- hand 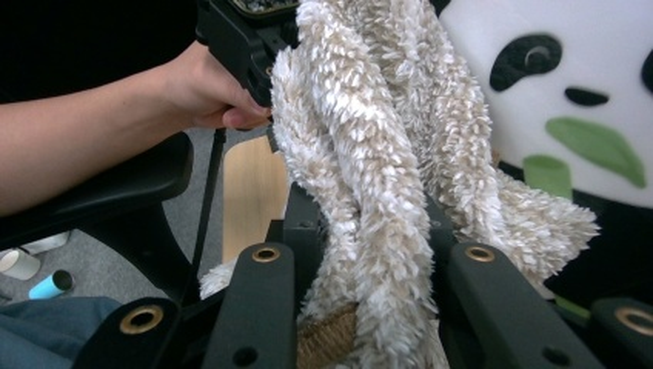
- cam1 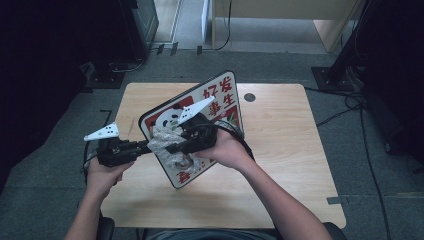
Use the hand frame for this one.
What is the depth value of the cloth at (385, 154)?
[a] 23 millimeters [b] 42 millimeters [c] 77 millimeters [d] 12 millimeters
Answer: c
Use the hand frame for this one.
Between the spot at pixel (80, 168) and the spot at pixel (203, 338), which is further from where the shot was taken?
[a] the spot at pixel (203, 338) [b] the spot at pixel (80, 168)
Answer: b
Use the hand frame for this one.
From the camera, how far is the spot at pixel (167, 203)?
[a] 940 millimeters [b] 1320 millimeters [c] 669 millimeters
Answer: b
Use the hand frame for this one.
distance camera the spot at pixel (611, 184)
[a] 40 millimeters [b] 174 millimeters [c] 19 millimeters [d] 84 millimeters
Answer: d
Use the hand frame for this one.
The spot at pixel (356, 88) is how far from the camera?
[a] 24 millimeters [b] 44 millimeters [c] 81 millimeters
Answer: c
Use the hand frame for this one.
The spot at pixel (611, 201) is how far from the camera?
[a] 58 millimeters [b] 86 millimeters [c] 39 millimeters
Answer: b
